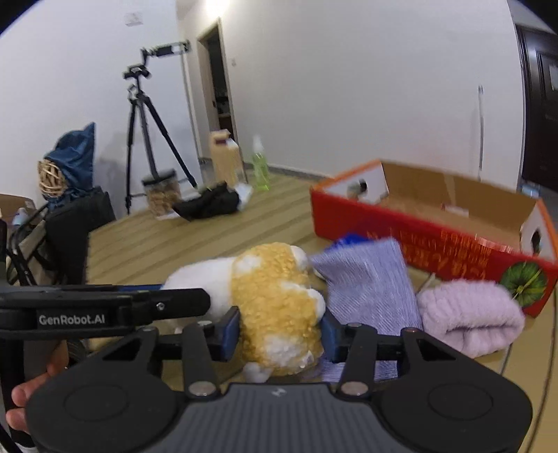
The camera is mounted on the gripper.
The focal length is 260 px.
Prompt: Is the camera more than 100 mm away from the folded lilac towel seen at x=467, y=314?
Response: Yes.

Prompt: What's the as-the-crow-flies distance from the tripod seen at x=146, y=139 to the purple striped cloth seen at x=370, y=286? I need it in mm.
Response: 1009 mm.

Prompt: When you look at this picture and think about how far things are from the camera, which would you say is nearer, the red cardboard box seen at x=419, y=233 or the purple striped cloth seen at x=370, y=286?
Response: The purple striped cloth.

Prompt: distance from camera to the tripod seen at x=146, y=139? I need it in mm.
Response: 862 mm.

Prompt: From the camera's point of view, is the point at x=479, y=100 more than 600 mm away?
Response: Yes.

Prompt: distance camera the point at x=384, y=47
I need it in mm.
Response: 1096 mm.

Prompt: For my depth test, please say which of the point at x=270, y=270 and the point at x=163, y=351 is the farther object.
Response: The point at x=270, y=270.

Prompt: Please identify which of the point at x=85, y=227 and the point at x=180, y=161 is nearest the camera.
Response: The point at x=85, y=227.

